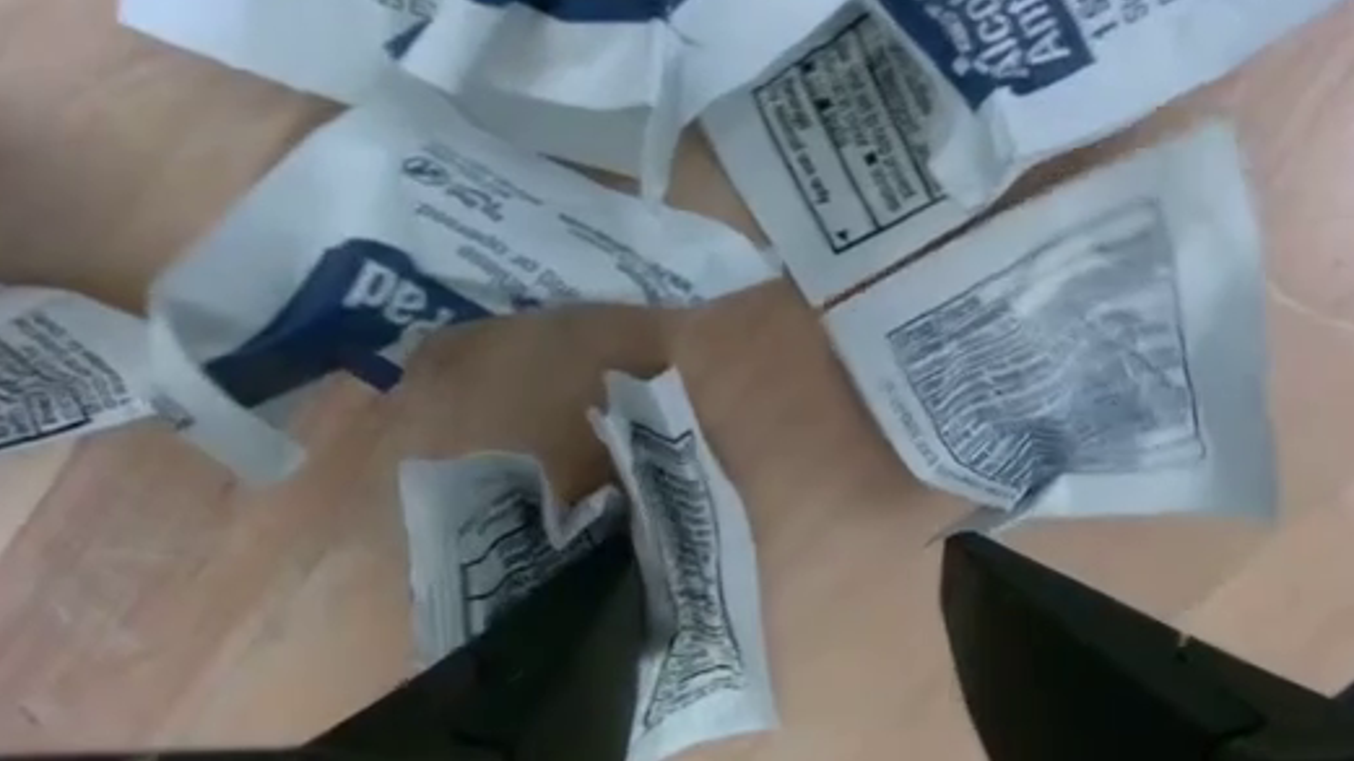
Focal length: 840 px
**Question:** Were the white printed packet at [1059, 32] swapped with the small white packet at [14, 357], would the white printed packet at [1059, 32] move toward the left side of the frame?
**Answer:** Yes.

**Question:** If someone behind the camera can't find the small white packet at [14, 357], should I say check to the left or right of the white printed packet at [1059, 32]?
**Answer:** Left.

